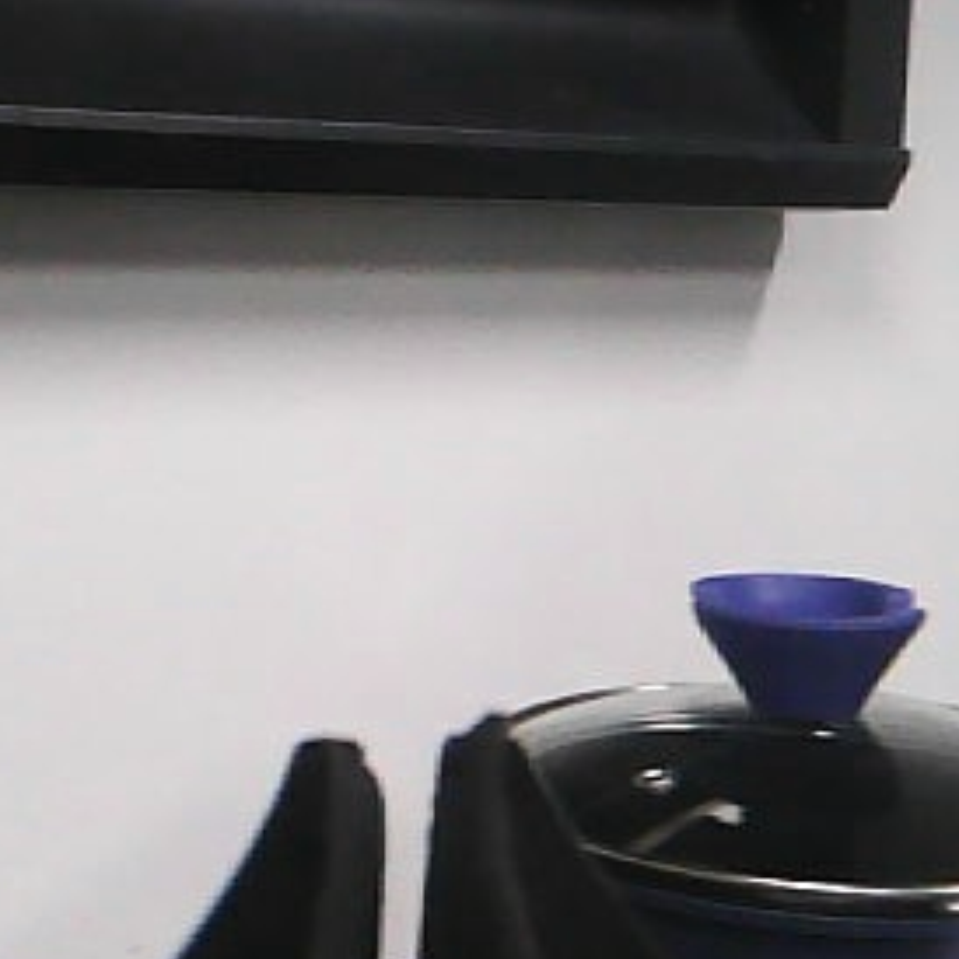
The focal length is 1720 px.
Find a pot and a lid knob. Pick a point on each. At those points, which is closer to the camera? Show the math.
Pot: pixel (901, 887), depth ≈ 37.1 cm
Lid knob: pixel (806, 642), depth ≈ 42.3 cm
Depths: 37.1 < 42.3
Answer: pot
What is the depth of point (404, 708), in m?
0.668
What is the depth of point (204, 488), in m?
0.620
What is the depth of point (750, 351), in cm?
74.5
